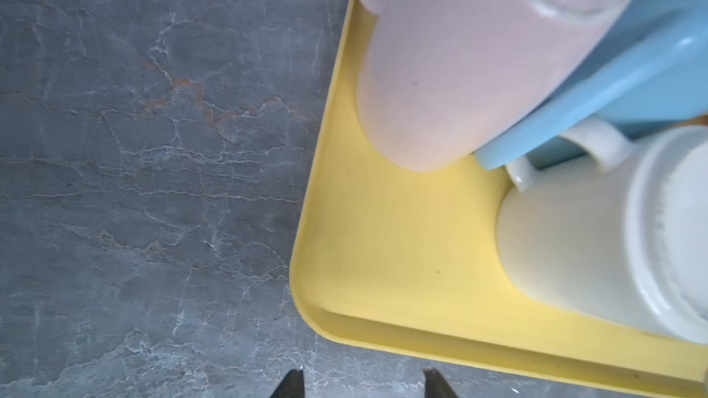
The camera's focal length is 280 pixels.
### Which side of centre would the blue mug at 658,56 appear on in a copy of this photo wrongly mirrored left-to-right once, right or left?
A. left
B. right
A

### From the camera's view, the space between the blue mug at 658,56 and the pink mug at 443,78 lies on which side of the pink mug at 443,78, right or left?
A. right
B. left
A

### Which of the cream mug at 658,236 or the pink mug at 443,78 could be slid right, as the camera sees it, without getting any closer to the other?
A. the cream mug
B. the pink mug
A

